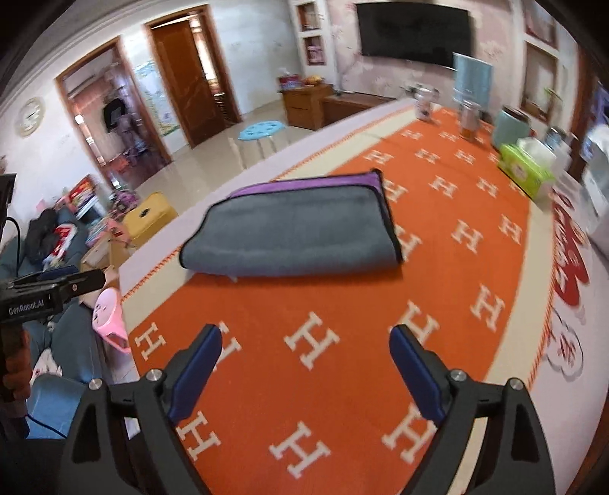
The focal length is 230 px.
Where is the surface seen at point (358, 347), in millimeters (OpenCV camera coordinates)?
(55, 88, 224)

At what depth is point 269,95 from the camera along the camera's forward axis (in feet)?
9.948

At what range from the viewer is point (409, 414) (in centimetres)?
17.3

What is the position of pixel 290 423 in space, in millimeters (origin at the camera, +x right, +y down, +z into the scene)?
(-15, 156, 187)

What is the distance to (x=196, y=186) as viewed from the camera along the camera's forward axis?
6.497 ft

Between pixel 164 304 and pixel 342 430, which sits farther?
pixel 164 304

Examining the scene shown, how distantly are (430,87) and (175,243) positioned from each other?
7.588 ft

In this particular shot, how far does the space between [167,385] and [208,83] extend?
3.954 metres

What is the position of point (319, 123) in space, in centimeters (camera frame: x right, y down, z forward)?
(15.2, -150.7, 221.2)

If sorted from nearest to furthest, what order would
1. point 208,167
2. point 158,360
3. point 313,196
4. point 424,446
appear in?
point 424,446, point 158,360, point 313,196, point 208,167

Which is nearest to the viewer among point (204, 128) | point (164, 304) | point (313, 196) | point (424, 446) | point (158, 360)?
point (424, 446)

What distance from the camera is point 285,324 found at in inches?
9.95

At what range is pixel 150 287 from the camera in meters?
0.317

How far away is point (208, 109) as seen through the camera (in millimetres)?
2751

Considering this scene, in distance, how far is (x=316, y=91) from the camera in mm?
1923

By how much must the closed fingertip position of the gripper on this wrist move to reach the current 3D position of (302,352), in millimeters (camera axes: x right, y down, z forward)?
(-4, 57, 102)

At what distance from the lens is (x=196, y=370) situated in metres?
0.079

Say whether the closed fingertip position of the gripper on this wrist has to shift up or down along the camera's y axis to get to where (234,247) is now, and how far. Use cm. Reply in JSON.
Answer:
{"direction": "up", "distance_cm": 5.7}

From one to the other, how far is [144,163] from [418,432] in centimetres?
444.5

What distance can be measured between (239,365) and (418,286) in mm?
223

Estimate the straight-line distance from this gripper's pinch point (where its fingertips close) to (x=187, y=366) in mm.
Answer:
72

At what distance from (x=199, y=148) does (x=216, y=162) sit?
776mm

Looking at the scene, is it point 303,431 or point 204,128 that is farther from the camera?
point 204,128

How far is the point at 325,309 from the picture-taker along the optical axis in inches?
10.09

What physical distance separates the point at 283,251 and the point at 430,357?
238mm

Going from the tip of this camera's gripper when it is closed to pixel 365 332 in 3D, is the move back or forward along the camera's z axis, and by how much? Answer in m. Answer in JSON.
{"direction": "forward", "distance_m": 0.104}

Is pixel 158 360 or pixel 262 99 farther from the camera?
pixel 262 99
